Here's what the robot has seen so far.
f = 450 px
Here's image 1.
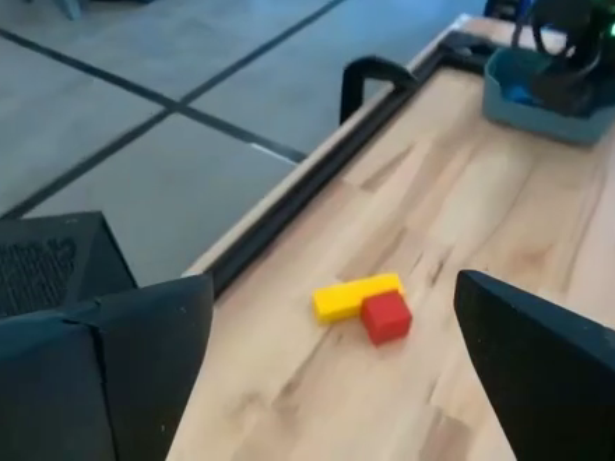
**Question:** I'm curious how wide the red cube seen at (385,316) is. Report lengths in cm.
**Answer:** 3.7 centimetres

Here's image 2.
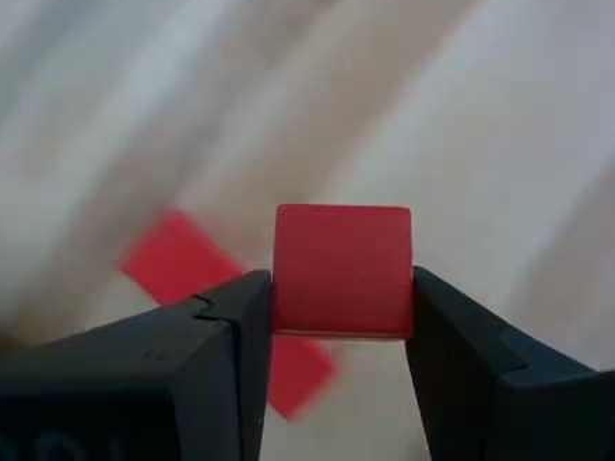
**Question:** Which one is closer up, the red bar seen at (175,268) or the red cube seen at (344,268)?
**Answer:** The red cube

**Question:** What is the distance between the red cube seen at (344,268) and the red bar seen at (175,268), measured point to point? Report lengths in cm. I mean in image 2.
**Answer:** 9.8 centimetres

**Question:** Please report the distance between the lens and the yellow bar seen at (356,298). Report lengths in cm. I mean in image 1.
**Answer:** 37.5 centimetres

